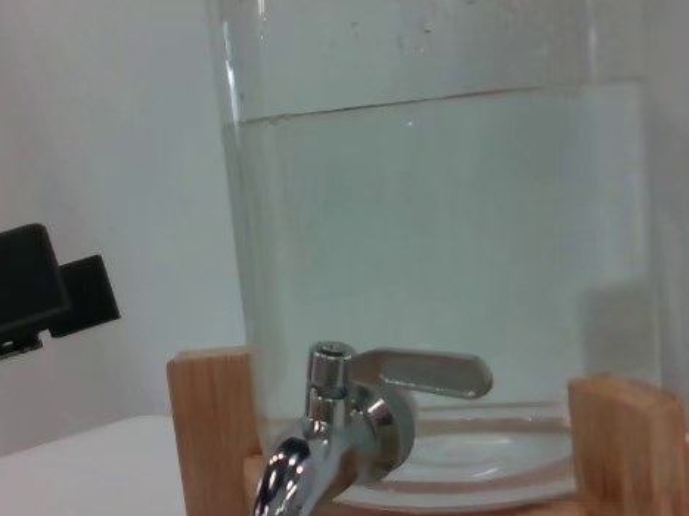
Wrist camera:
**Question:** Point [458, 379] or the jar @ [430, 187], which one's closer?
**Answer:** Point [458, 379] is closer.

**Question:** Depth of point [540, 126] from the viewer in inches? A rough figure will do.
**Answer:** Looks like 11 inches.

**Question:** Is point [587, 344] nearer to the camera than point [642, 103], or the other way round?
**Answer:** point [587, 344]

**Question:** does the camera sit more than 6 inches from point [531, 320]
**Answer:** yes

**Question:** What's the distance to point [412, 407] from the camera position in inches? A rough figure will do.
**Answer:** Looks like 11 inches.

